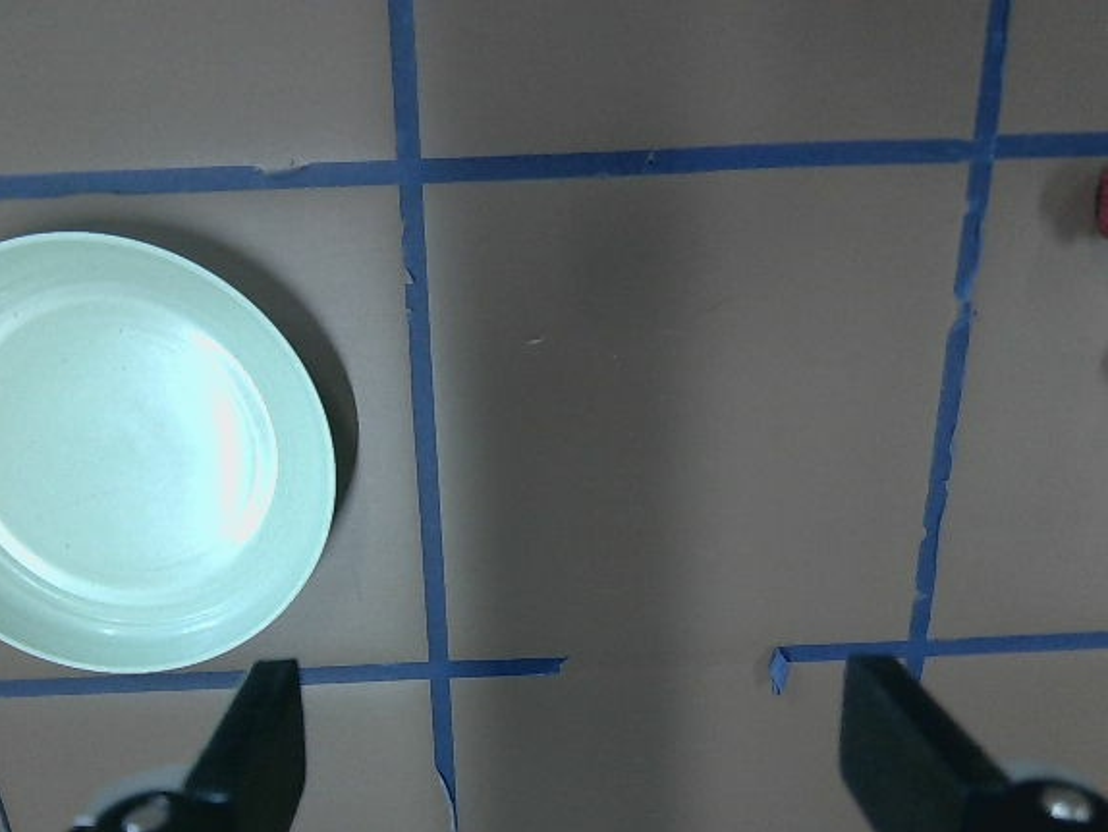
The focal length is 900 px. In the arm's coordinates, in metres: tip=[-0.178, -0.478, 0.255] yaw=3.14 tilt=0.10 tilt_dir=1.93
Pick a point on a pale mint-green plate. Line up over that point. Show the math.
Pale mint-green plate: at (107, 468)
Going straight down, the gripper lands at: (522, 377)
Error right in the image ≈ -0.188 m
Error up in the image ≈ -0.035 m
Image right, in the arm's axes = (cos(yaw), sin(yaw)) = (cos(3.14), sin(3.14)) = (-1.000, 0.002)
Image up, in the arm's axes = (-sin(yaw), cos(yaw)) = (-0.002, -1.000)
Move = error right × image right + error up × image up = -0.188 × (-1.000, 0.002) + (-0.035) × (-0.002, -1.000) = (0.188, 0.035) m
Target = tip + move = (-0.178, -0.478) + (0.188, 0.035) = (0.010, -0.443) m
Length of the move = √(0.188² + 0.035²) = 0.191 m
Lined up before the move (within 0.02 m)? 0.191 ≥ 0.02, so no
